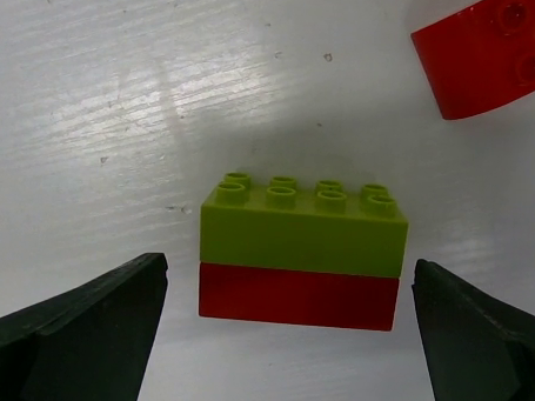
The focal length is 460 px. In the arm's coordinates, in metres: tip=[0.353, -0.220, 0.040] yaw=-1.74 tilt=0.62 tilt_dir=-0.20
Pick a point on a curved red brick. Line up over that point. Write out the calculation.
Curved red brick: pixel (517, 31)
Spot straight below the gripper: (286, 268)
Error right in the picture ≈ 0.069 m
Error up in the picture ≈ 0.074 m
Picture right, in the arm's axes = (cos(yaw), sin(yaw)) = (cos(-1.74), sin(-1.74)) = (-0.168, -0.986)
Picture up, in the arm's axes = (-sin(yaw), cos(yaw)) = (0.986, -0.168)
Move = error right · picture right + error up · picture up = 0.069 · (-0.168, -0.986) + 0.074 · (0.986, -0.168) = (0.061, -0.080) m
Goal = tip + move = (0.353, -0.220) + (0.061, -0.080) = (0.414, -0.300) m
Length of the move = √(0.061² + (-0.080)²) = 0.101 m
Lined up to begin with (within 0.02 m)? 0.101 ≥ 0.02, so no
